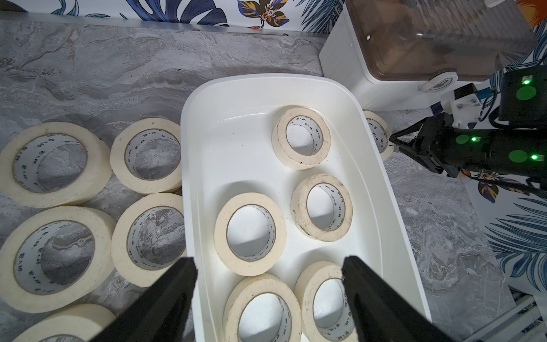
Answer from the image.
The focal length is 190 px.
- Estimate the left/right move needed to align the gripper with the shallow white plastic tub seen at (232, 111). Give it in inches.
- I'd say 2.8 in left.
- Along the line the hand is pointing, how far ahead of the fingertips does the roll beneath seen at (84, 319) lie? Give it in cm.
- 6.5 cm or so.
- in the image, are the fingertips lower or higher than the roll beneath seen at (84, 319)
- In the image, the fingertips appear higher than the roll beneath seen at (84, 319).
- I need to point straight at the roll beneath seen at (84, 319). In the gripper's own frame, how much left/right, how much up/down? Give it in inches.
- The gripper should go 8.9 in left and 7.2 in down.
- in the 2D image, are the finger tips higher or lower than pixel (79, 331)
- The finger tips are higher in the 2D image.
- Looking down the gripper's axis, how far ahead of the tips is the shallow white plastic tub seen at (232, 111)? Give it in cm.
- Roughly 31.4 cm ahead of the tips.
